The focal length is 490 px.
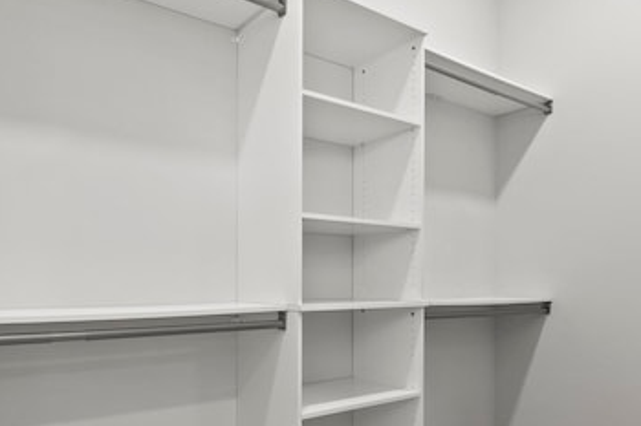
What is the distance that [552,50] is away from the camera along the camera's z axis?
2.92 meters

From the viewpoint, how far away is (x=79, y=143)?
1460 mm

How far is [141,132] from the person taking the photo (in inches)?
63.3

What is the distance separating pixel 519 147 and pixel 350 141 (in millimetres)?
1184

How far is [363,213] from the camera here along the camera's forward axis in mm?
2194

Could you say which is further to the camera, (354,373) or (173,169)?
(354,373)

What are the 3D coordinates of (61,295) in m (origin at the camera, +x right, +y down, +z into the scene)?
(-0.78, 0.25, 1.36)

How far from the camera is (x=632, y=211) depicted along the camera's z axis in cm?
255

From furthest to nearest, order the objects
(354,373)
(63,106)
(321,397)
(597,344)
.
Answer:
(597,344) > (354,373) > (321,397) > (63,106)

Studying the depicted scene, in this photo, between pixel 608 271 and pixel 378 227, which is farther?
pixel 608 271

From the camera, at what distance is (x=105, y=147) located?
4.97 feet

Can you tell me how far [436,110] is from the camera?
9.05 feet

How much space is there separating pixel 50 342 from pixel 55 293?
0.18m

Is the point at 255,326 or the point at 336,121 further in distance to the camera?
the point at 336,121

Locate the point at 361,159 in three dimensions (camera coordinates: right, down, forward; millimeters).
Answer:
(154, -214, 2246)

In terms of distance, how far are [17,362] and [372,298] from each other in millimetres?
1364

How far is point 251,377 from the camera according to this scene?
5.56 feet

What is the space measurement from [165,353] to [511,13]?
2656 mm

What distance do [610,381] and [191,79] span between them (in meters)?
2.31

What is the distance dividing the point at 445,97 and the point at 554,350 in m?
1.39

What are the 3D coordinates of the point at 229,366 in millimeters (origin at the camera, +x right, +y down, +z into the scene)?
(-339, 571, 1739)

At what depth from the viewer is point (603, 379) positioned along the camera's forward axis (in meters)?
2.53

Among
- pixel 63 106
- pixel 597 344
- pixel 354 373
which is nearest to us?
pixel 63 106
